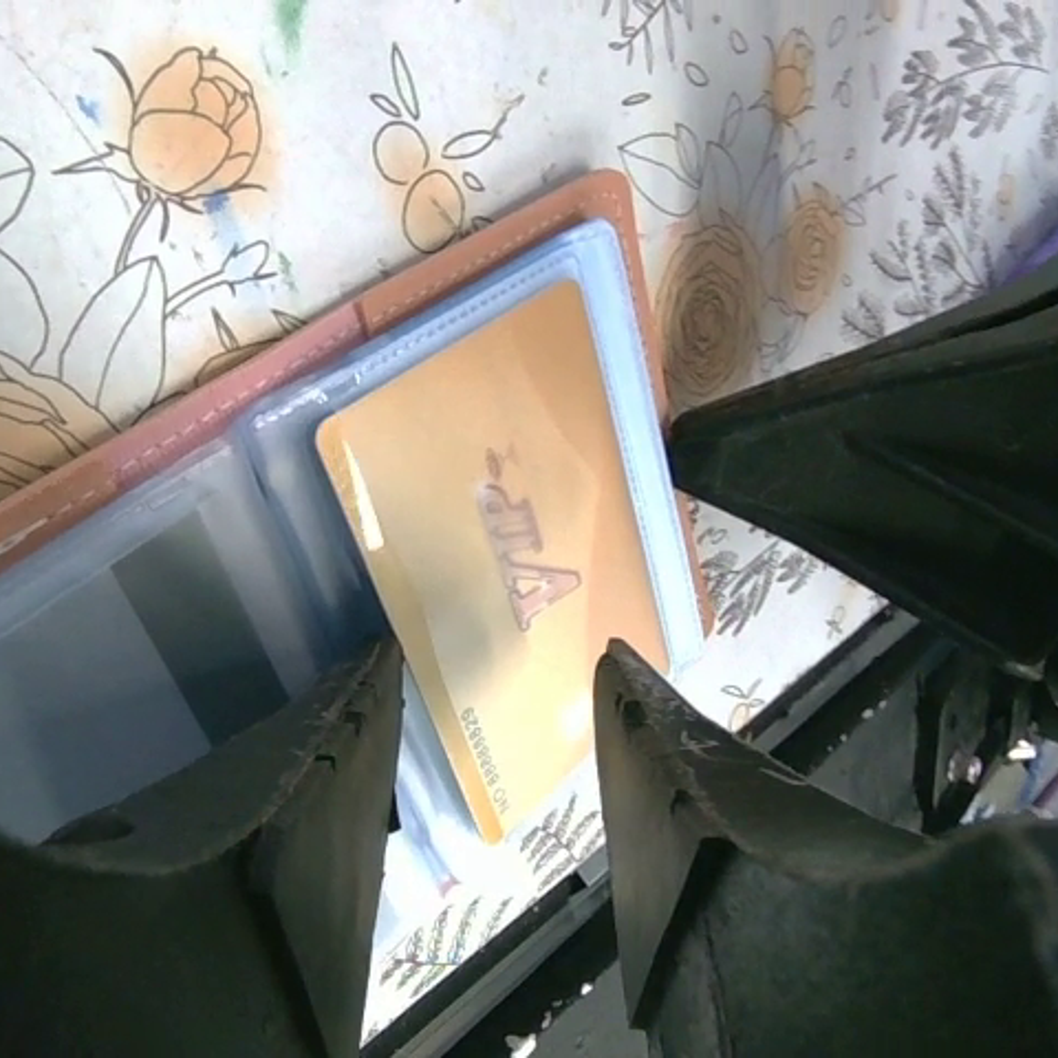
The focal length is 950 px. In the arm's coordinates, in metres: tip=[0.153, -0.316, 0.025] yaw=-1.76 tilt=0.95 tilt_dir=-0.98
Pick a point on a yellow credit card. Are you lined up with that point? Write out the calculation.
Yellow credit card: at (470, 457)
Where the gripper would land if lowered vertically: (453, 643)
Error right in the picture: about 0.003 m
Error up in the picture: about 0.031 m
Picture right, in the arm's axes = (cos(yaw), sin(yaw)) = (cos(-1.76), sin(-1.76)) = (-0.188, -0.982)
Picture up, in the arm's axes = (-sin(yaw), cos(yaw)) = (0.982, -0.188)
Move = error right * picture right + error up * picture up = 0.003 * (-0.188, -0.982) + 0.031 * (0.982, -0.188) = (0.030, -0.009) m
Goal = tip + move = (0.153, -0.316) + (0.030, -0.009) = (0.183, -0.325) m
Length of the move = sqrt(0.030^2 + (-0.009)^2) = 0.031 m
Lined up (within 0.02 m)? 0.031 >= 0.02, so no
